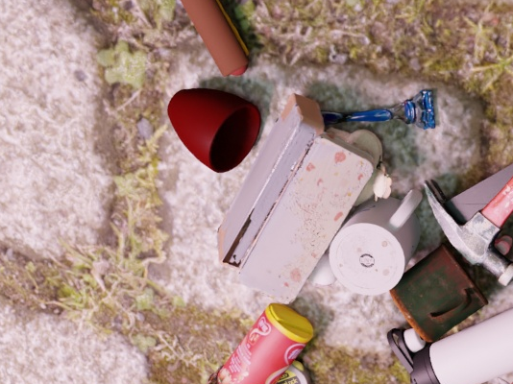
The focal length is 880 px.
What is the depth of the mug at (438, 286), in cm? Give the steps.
Edges: (401, 312), (465, 265)
Real size across the line of sight ≈ 8.7 cm
Size in the image = √((465 − 401)² + (312 − 265)²) = 79 px
Depth = focal length × real size ÷ size in the image = 880 × 8.7 ÷ 79 = 96.9 cm
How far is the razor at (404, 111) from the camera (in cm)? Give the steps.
Edges: (321, 112), (435, 112)
Real size across the line of sight ≈ 12.6 cm
Size in the image = 435 − 321 = 114 px
Depth = focal length × real size ÷ size in the image = 880 × 12.6 ÷ 114 = 97.3 cm
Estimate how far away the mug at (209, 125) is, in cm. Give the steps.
Edges: (169, 120), (261, 120)
Real size across the line of sight ≈ 10.5 cm
Size in the image = 261 − 169 = 92 px
Depth = focal length × real size ÷ size in the image = 880 × 10.5 ÷ 92 = 100.4 cm
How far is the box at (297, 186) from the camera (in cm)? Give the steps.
Edges: (333, 136), (243, 284)
Real size across the line of sight ≈ 19.5 cm
Size in the image = √((333 − 243)² + (284 − 136)²) = 173 px
Depth = focal length × real size ÷ size in the image = 880 × 19.5 ÷ 173 = 99.2 cm
